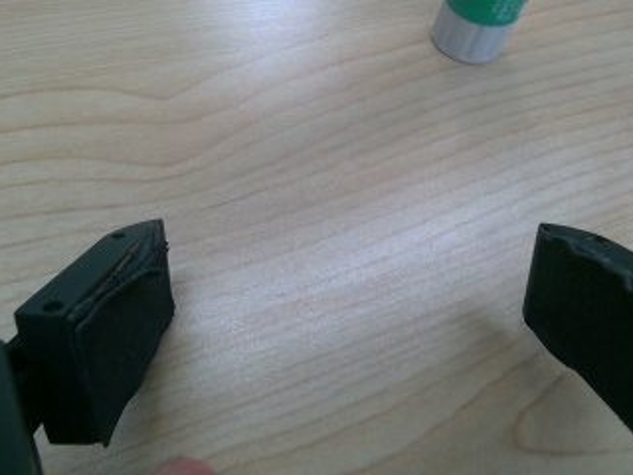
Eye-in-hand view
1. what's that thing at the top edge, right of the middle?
it's the end of a small cylinder, green with a silver-grey base, maybe a glue stick or a battery.
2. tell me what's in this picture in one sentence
two black gripper fingers are held open over a light wooden surface, with the end of a green and silver-grey cylinder at the top and a bit of something pinkish at the bottom edge.
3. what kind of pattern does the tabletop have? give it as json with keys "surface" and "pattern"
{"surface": "tabletop", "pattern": "wavy wood grain lines"}
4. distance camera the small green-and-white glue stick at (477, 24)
13.5 cm.
